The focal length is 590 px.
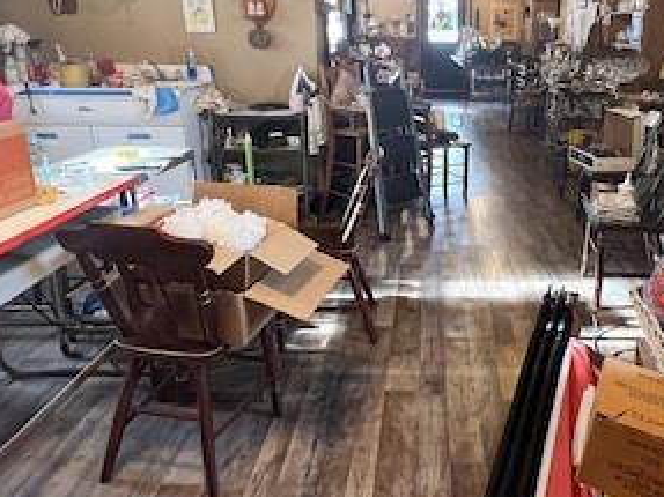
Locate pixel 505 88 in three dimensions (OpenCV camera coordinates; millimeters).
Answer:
(3522, -3222, 11005)

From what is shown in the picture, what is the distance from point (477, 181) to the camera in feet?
18.6

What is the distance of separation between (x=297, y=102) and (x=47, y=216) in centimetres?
266

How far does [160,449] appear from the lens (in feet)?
7.94

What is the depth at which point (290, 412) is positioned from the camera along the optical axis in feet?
8.29

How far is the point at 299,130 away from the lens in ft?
15.4

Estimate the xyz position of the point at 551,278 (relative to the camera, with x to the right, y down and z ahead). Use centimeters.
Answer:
(138, 18, 343)

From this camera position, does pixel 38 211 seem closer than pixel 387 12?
Yes

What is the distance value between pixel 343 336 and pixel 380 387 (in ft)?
1.58

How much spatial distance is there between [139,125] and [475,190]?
2809 millimetres

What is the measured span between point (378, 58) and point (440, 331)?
17.0 feet

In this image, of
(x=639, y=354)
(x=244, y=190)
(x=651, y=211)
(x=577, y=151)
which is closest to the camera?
(x=639, y=354)

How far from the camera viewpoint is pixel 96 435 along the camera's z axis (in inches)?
100

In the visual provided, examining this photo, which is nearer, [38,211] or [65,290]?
[38,211]

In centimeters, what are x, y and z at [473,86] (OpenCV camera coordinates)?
(287, -325, 1107)

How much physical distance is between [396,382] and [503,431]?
59cm

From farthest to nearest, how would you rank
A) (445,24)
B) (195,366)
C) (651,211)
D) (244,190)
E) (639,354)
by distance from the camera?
(445,24), (651,211), (244,190), (195,366), (639,354)

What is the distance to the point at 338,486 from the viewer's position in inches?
83.1

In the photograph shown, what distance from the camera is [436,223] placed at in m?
4.60

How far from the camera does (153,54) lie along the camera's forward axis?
505 centimetres

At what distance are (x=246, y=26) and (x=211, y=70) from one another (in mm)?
450

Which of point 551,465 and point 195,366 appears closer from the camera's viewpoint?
point 551,465

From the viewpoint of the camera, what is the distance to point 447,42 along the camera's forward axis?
1224cm
